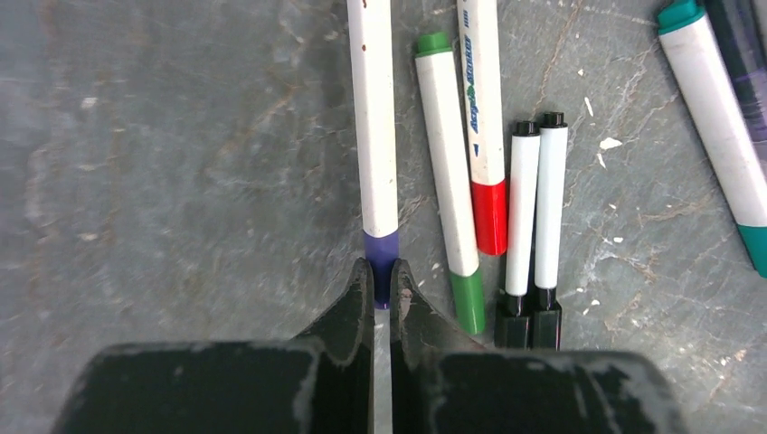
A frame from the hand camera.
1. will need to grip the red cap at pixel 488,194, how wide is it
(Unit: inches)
The breadth of the red cap at pixel 488,194 is about 0.5 in.
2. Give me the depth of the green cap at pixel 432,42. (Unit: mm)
The green cap at pixel 432,42 has a depth from the camera of 134 mm.
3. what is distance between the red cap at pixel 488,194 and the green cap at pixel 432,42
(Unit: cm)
The straight-line distance between the red cap at pixel 488,194 and the green cap at pixel 432,42 is 5.8 cm.
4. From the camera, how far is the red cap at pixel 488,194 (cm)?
The z-distance from the camera to the red cap at pixel 488,194 is 15.0 cm.
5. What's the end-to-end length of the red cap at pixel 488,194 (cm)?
The longest visible dimension of the red cap at pixel 488,194 is 2.9 cm.
